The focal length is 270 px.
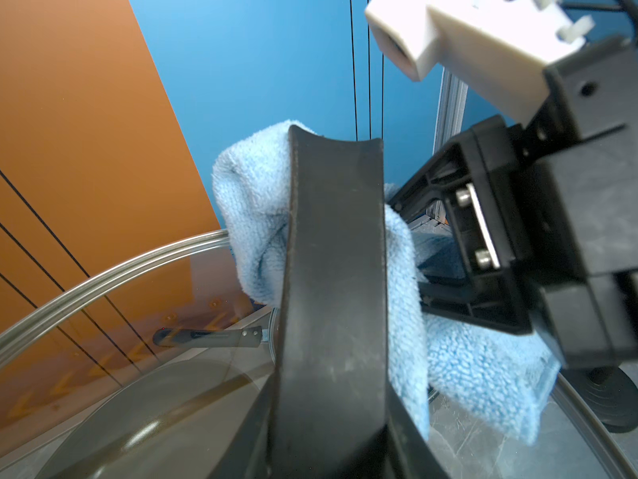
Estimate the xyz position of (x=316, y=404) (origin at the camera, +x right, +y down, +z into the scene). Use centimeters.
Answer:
(-0.1, 4.0, 6.9)

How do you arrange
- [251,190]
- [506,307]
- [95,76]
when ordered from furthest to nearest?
[95,76], [251,190], [506,307]

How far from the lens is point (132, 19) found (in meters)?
0.33

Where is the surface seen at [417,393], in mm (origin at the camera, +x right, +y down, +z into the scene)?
(34, 50, 93)

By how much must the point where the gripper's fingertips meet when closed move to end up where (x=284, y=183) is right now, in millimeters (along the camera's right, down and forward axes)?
(-18, -71, 15)

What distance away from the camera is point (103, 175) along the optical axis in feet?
1.24

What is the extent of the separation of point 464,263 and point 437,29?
0.286 feet

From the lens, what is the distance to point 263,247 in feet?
0.40

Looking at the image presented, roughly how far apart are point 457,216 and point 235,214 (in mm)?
93

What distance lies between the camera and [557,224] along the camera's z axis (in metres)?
0.06

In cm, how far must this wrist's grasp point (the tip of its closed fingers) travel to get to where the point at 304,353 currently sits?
3.2

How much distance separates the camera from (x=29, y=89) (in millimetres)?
310

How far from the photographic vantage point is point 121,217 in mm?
413

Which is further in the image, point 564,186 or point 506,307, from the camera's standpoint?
point 506,307

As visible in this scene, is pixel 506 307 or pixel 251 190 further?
pixel 251 190

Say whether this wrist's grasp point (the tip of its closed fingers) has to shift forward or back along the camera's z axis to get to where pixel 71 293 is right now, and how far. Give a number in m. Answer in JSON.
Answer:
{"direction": "forward", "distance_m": 0.036}

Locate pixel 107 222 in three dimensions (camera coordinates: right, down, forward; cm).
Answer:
(-31.2, -2.4, 40.7)

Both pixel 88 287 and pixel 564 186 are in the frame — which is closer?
pixel 564 186

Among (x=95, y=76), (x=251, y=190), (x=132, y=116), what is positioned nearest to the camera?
(x=251, y=190)

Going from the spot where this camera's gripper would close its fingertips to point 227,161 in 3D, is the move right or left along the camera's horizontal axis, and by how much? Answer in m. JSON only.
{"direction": "left", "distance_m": 0.045}

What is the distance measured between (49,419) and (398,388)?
0.69 metres

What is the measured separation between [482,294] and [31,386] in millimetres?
670

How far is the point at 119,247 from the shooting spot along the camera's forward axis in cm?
43.0

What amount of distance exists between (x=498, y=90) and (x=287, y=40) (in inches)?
16.62

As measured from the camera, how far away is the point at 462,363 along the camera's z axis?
0.364ft

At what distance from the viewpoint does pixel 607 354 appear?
0.193 feet

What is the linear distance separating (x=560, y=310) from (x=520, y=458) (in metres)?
0.45
